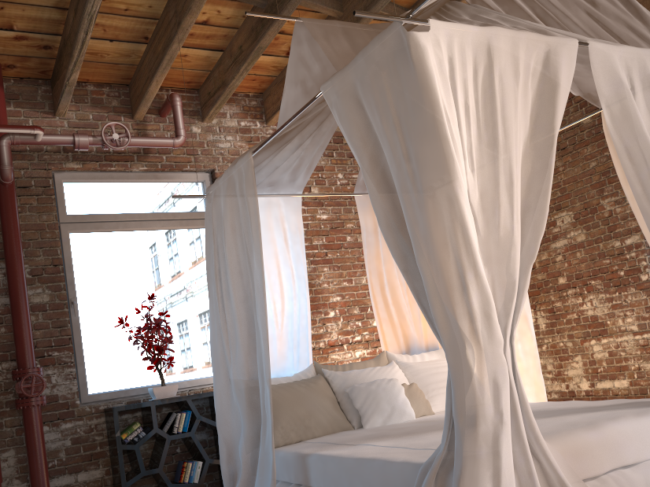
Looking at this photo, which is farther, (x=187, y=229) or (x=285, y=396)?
(x=187, y=229)

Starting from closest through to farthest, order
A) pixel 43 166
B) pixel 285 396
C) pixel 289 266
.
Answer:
pixel 285 396
pixel 289 266
pixel 43 166

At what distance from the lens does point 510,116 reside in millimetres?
2668

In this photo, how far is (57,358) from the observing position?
16.5ft

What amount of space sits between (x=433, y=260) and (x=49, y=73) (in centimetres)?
400

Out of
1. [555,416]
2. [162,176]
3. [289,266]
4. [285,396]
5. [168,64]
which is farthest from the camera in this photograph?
[162,176]

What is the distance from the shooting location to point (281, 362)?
14.5 ft

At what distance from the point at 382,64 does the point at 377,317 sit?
2530mm

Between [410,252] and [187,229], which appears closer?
[410,252]

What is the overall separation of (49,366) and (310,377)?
1.97m

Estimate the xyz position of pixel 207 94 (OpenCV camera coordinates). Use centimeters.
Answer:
(-97, -122, 586)

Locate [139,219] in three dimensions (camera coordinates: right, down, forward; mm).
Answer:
(-1486, -190, 5624)

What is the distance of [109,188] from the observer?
5588 millimetres

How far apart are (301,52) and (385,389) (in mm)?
2029

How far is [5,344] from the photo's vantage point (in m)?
4.88

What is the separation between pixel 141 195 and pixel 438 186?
147 inches

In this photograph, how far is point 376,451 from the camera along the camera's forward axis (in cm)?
315

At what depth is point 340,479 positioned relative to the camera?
3.18 metres

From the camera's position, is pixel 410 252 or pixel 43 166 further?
pixel 43 166

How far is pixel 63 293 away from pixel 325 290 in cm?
221

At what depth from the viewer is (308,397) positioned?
416 centimetres

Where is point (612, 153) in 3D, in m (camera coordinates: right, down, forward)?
(1.57, -0.49, 3.85)

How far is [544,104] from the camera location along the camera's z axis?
9.23 feet
